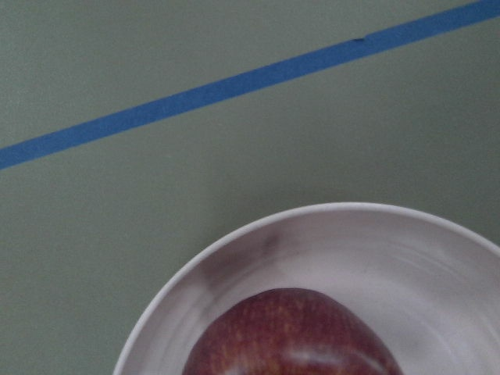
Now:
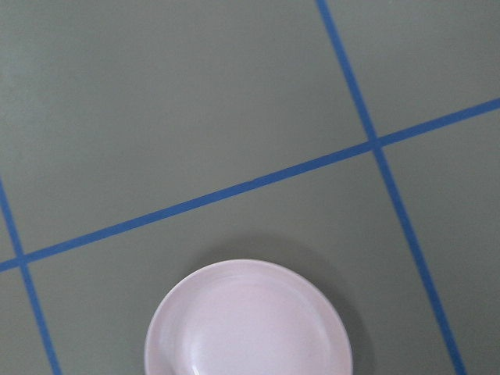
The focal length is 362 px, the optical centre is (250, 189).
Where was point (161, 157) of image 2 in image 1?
out of view
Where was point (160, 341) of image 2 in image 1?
out of view
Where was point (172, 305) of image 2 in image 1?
[181, 309]
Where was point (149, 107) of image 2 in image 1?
out of view
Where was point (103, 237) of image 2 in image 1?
[28, 157]
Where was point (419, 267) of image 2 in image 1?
out of view
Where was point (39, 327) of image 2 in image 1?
out of view
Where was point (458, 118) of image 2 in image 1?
out of view
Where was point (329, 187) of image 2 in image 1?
out of view
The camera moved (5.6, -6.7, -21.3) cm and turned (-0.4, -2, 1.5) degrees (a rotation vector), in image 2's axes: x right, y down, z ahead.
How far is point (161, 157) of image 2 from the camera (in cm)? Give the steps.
Same point in image 1: out of view, so can't triangulate
Estimated depth: about 39.1 cm
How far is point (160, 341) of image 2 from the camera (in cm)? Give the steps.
Same point in image 1: out of view, so can't triangulate
Estimated depth: about 37.0 cm
